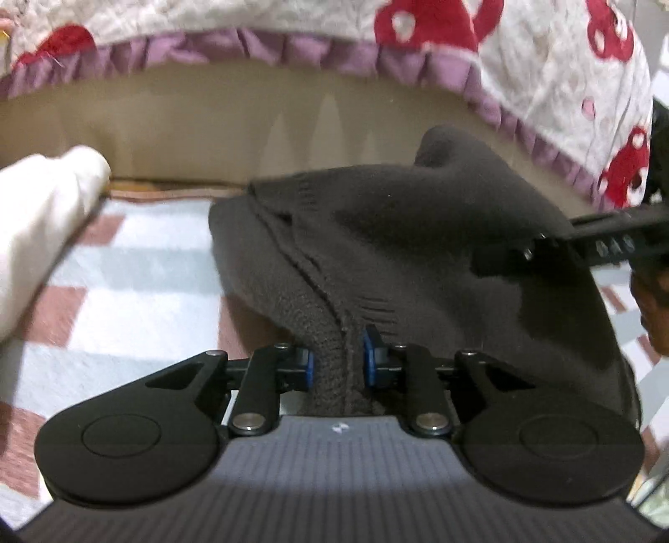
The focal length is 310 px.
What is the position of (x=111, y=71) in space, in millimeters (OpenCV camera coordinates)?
(-297, -250, 267)

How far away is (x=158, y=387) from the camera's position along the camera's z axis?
7.2 cm

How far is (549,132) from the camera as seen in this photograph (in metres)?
0.41

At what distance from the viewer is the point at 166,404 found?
60 mm

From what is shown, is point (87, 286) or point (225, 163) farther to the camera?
point (225, 163)

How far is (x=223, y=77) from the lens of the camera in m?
0.32

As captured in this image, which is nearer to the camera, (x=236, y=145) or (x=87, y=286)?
(x=87, y=286)

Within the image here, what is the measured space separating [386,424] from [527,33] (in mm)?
531

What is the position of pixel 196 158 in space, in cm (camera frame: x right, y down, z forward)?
(-19.7, -14.4, 38.8)

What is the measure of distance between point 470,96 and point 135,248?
425mm

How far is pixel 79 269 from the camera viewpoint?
0.24 meters

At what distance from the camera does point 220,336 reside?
233 mm

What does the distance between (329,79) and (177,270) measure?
294 millimetres

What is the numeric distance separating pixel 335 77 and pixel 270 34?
0.339 feet

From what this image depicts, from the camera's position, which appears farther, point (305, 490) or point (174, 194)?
point (174, 194)

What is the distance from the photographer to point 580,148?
0.41 meters

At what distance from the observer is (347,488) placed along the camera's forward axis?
0.04m
